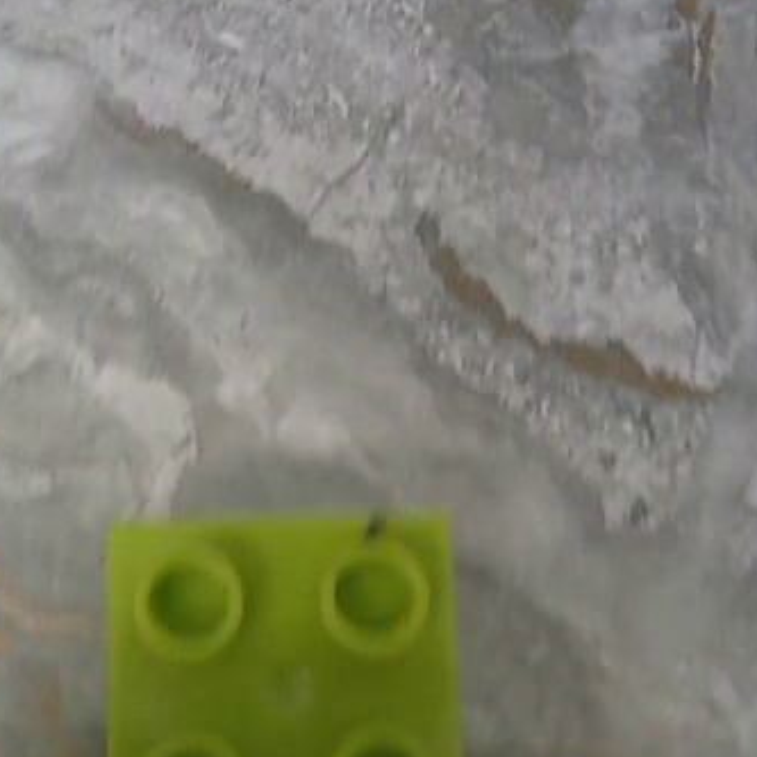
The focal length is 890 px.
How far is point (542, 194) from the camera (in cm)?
10.6
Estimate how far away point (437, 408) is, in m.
0.102
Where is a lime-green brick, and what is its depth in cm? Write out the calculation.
Location: (287, 710)
Edge pixels: (110, 703), (457, 689)
Size in pixels = sqrt((457 - 110)^2 + (703 - 689)^2) = 347 px
Physical size: about 3.1 cm
Depth = focal length * physical size / size in pixels = 890 * 3.1 / 347 = 8.0 cm
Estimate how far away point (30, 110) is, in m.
0.106
